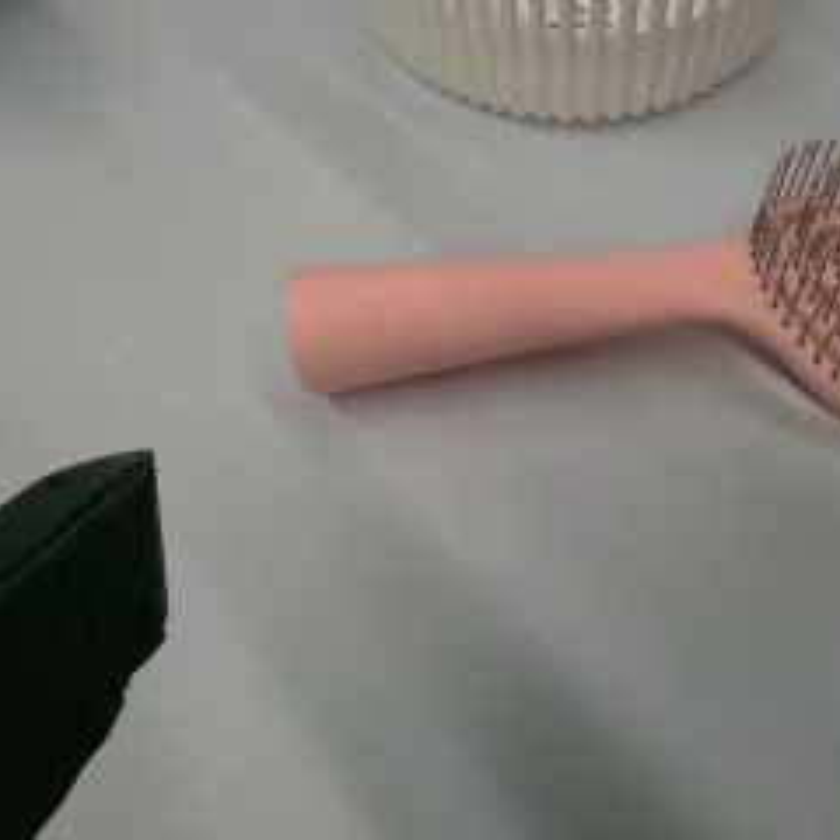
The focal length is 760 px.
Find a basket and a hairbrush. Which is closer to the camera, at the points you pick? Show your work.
Basket: at (579, 54), depth ≈ 20.5 cm
Hairbrush: at (694, 295), depth ≈ 16.9 cm
Depths: 16.9 < 20.5
Closer: hairbrush
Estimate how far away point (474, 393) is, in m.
0.185
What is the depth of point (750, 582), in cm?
15.5
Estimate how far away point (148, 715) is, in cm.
15.5
